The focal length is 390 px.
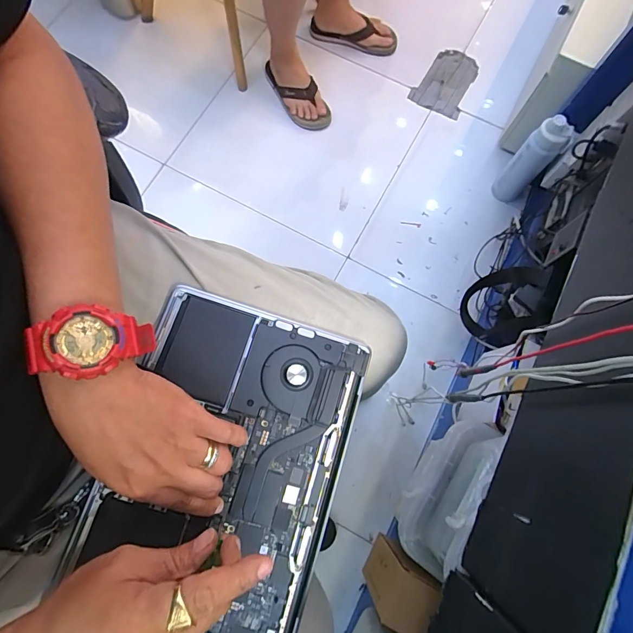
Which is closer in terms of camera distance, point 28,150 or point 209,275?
point 28,150

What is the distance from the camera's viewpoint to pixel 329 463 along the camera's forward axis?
36.8cm

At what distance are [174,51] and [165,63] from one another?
5.2 centimetres

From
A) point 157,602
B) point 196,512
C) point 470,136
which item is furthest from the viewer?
point 470,136

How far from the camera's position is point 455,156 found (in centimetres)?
121.1

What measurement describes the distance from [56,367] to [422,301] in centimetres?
93.9

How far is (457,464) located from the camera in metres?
0.626

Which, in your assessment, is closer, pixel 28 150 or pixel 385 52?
pixel 28 150

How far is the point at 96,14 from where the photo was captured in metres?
1.283

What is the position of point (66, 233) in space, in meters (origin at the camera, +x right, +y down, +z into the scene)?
(-0.173, -0.057, 0.269)

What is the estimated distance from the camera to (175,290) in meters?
0.387

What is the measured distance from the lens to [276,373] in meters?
0.381

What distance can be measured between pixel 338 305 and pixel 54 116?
0.918ft

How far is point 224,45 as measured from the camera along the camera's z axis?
1.254 m

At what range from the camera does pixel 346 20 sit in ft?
4.012

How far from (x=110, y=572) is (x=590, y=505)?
0.381 m

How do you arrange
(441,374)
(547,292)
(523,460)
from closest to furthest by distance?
(523,460), (547,292), (441,374)

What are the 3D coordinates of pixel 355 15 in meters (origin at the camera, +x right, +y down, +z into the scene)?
(0.123, -0.942, 1.214)

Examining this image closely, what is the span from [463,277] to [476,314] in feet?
0.379

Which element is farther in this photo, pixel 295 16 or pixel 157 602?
pixel 295 16

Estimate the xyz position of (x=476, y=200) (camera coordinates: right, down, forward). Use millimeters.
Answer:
(471, -342, 1144)

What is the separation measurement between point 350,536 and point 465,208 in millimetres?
936

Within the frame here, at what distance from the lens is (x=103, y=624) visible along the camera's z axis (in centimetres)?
21.8
